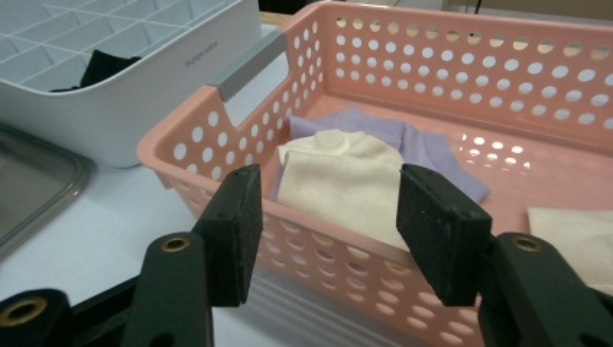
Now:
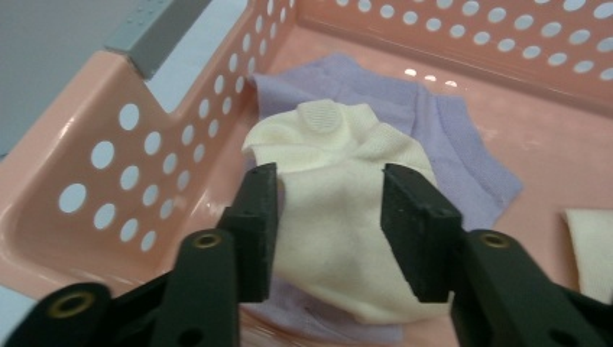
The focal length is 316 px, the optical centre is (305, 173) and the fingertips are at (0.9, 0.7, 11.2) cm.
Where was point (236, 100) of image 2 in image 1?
[276, 133]
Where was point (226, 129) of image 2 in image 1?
[268, 151]
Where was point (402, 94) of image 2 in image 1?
[392, 128]
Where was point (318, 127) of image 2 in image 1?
[327, 143]
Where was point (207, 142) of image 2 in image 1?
[254, 154]
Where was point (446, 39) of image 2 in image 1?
[430, 97]
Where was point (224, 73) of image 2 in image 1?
[269, 112]
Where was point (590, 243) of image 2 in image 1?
[547, 233]
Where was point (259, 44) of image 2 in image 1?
[295, 100]
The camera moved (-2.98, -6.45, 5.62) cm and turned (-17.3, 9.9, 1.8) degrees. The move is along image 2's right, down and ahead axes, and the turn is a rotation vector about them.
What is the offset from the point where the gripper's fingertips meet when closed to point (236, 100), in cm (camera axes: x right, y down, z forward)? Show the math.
In image 1: (276, 133)
Lens distortion: small
With the camera's turn undone = (276, 133) rotated by (17.3, -9.9, -1.8) degrees = (211, 27)
Shift in y = 27 − 100 = -73 px
Pixels from centre = 27 − 173 = -146 px
Depth = (focal length × move down − pixels from centre × move ahead) / shift = (316 × (-6.45) − (-146) × 5.62) / (-73) = (-2038.2 − (-820.52)) / (-73) = -1217.68 / (-73) = 16.7 cm
Right of the camera = (x − centre x) × depth / focal length = (236 − 305) × 16.7 / 316 = -3.6 cm
Down from the camera = (y − centre y) × depth / focal length = (100 − 173) × 16.7 / 316 = -3.9 cm
Offset = (right, down, depth) − fingertips = (-3.6, -3.9, 16.7) − (0.9, 0.7, 11.2) = (-4.5, -4.6, 5.5) cm
If I closed now, would that point be between the fingertips? no
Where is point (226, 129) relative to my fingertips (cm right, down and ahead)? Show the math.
In image 1: (268, 151)
Lens distortion: small
With the camera's turn undone = (268, 151) rotated by (17.3, -9.9, -1.8) degrees = (203, 49)
Shift in y = 49 − 129 = -80 px
Pixels from centre = 49 − 173 = -124 px
Depth = (focal length × move down − pixels from centre × move ahead) / shift = (316 × (-6.45) − (-124) × 5.62) / (-80) = (-2038.2 − (-696.88)) / (-80) = -1341.32 / (-80) = 16.8 cm
Right of the camera = (x − centre x) × depth / focal length = (226 − 305) × 16.8 / 316 = -4.2 cm
Down from the camera = (y − centre y) × depth / focal length = (129 − 173) × 16.8 / 316 = -2.3 cm
Offset = (right, down, depth) − fingertips = (-4.2, -2.3, 16.8) − (0.9, 0.7, 11.2) = (-5.1, -3.0, 5.6) cm
If I closed now, would that point be between the fingertips? no
